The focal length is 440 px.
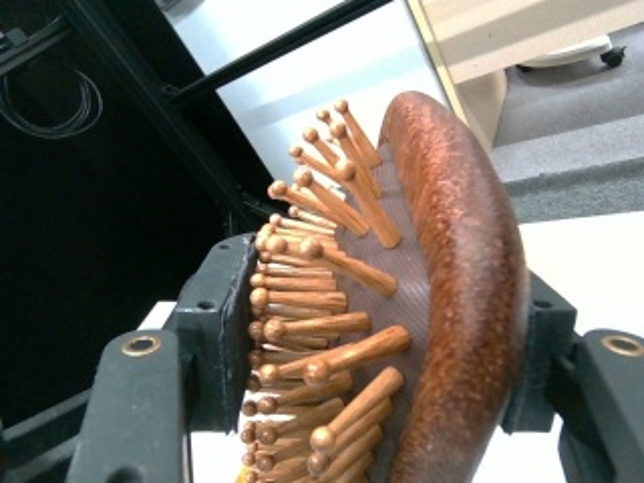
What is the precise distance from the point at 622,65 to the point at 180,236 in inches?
63.28

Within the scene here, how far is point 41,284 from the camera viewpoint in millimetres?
1197

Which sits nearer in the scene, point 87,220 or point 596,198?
point 596,198

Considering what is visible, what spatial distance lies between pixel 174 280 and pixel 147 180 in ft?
1.159

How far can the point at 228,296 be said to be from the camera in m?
0.084

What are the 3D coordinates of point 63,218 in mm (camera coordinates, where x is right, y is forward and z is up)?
(-749, 1246, 67)

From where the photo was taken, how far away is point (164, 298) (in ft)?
4.852

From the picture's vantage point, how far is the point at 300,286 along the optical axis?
95 mm

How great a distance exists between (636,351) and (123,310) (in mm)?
1476

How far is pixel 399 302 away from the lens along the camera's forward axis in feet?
0.261

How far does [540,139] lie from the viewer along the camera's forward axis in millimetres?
1422

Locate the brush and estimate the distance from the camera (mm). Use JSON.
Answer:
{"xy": [459, 302], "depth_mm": 64}

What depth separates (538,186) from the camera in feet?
4.209

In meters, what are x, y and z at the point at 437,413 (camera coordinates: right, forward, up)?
(0.017, 0.063, -0.025)

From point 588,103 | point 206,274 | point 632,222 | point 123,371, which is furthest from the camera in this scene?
point 588,103

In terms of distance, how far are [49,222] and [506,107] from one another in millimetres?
1599

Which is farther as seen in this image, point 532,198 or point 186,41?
point 186,41

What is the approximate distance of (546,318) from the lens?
8.1cm
